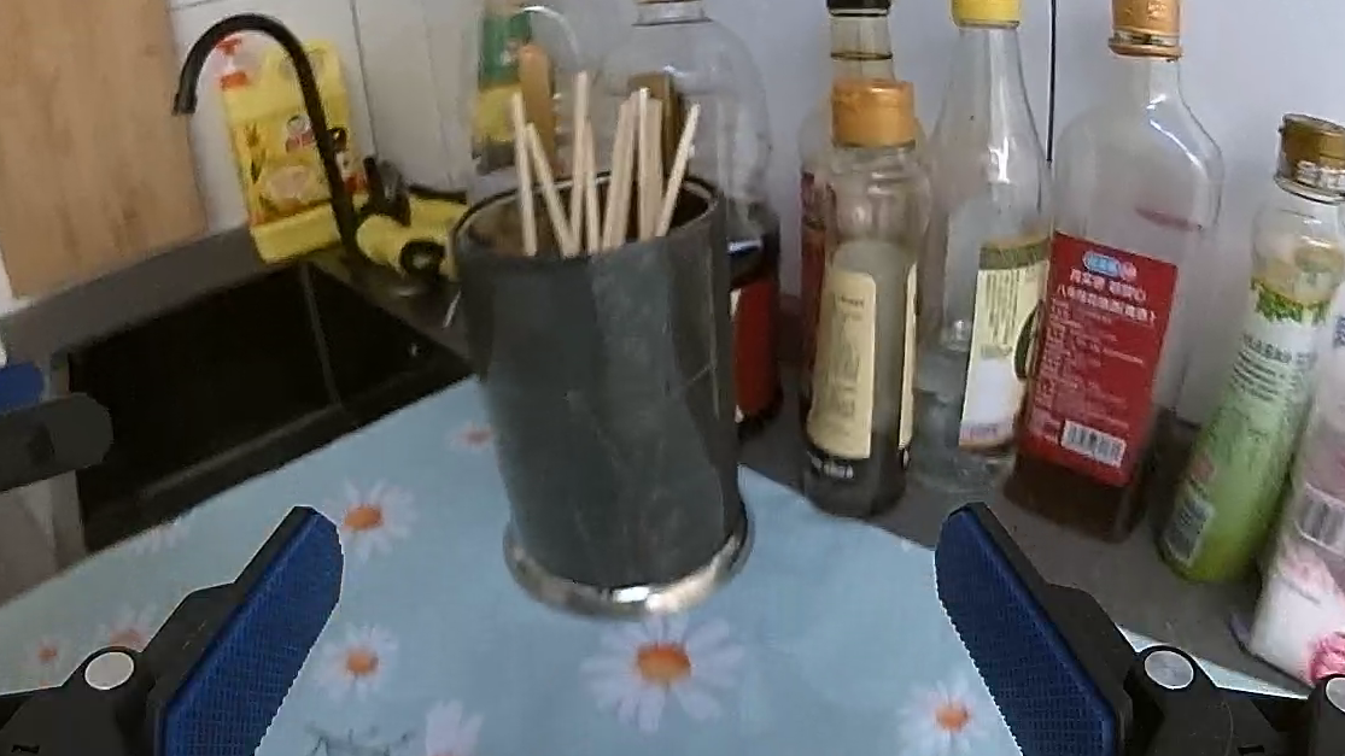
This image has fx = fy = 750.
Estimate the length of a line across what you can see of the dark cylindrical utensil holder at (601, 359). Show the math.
Real size ≈ 9.6 cm
Edges: (488, 410), (734, 391)
Size in the image = √((734 − 488)² + (410 − 391)²) = 247 px
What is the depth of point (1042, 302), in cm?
29.3
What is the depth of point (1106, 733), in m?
0.057
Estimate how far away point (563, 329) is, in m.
0.248
